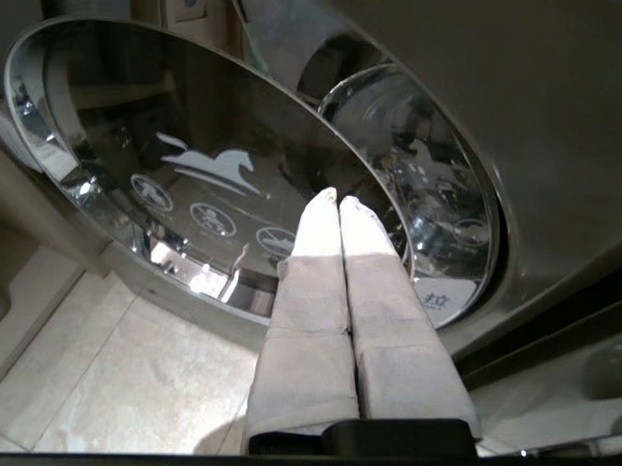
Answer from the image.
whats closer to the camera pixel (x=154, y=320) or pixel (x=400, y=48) pixel (x=400, y=48)
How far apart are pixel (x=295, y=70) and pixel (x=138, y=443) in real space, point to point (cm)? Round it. about 87 cm
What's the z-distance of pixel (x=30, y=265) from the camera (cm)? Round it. about 99 cm
